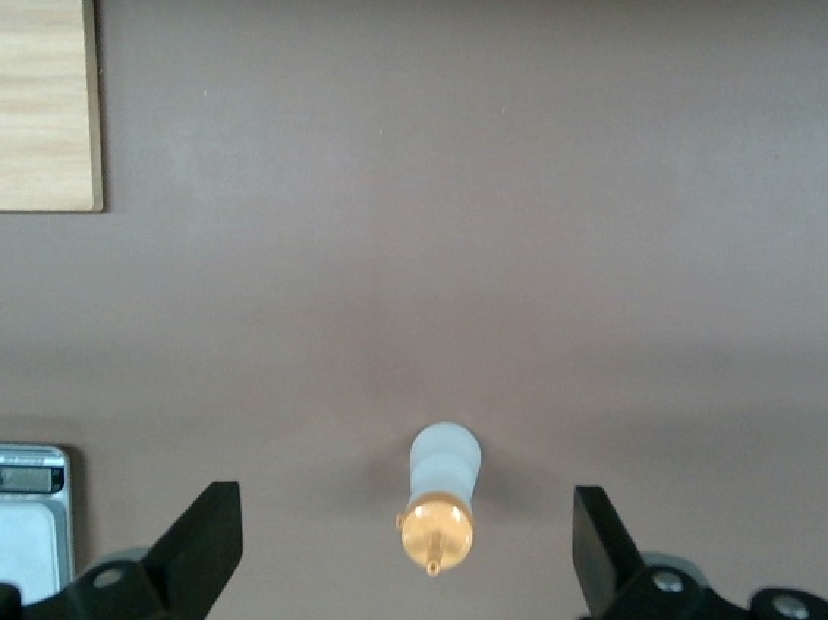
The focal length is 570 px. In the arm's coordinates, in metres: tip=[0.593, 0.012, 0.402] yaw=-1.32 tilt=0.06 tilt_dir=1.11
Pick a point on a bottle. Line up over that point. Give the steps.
Bottle: at (440, 493)
Going straight down, the gripper lands at: (452, 320)
Gap right in the picture: about -0.006 m
Gap up in the picture: about -0.117 m
Picture right, in the arm's axes = (cos(yaw), sin(yaw)) = (cos(-1.32), sin(-1.32)) = (0.248, -0.969)
Picture up, in the arm's axes = (-sin(yaw), cos(yaw)) = (0.969, 0.248)
Move = gap right * picture right + gap up * picture up = -0.006 * (0.248, -0.969) + (-0.117) * (0.969, 0.248) = (-0.115, -0.023) m
New position = tip + move = (0.593, 0.012) + (-0.115, -0.023) = (0.478, -0.011) m
Distance to move = sqrt((-0.115)^2 + (-0.023)^2) = 0.117 m
Lined up to begin with (within 0.02 m)? 0.117 >= 0.02, so no
